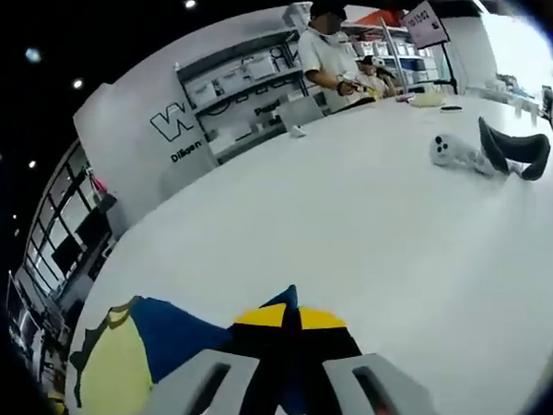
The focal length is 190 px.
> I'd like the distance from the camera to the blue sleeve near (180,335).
Roughly 19 centimetres.
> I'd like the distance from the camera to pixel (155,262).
Roughly 41 centimetres.
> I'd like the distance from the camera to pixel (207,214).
Roughly 50 centimetres.
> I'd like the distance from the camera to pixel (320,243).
Roughly 24 centimetres.
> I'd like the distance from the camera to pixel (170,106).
Roughly 207 centimetres.
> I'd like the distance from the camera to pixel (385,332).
Roughly 12 centimetres.
